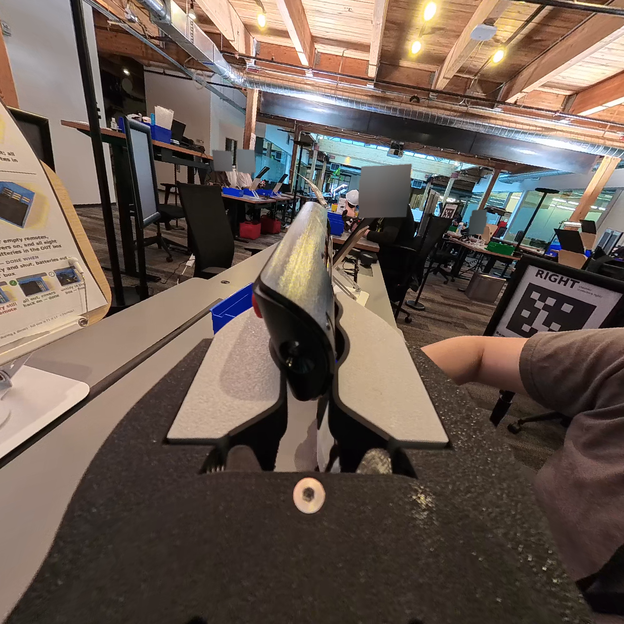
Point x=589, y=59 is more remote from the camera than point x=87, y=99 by 226.4 centimetres.
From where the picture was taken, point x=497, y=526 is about 4.9 centimetres away.
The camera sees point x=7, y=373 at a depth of 39.3 centimetres.
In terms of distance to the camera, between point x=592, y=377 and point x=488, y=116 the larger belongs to point x=488, y=116.
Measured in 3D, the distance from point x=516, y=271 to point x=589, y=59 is 560.4 centimetres.
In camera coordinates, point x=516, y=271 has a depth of 76.3 centimetres.
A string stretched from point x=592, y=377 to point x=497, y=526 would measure 46.5 centimetres.
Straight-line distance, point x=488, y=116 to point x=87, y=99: 591.4 centimetres.
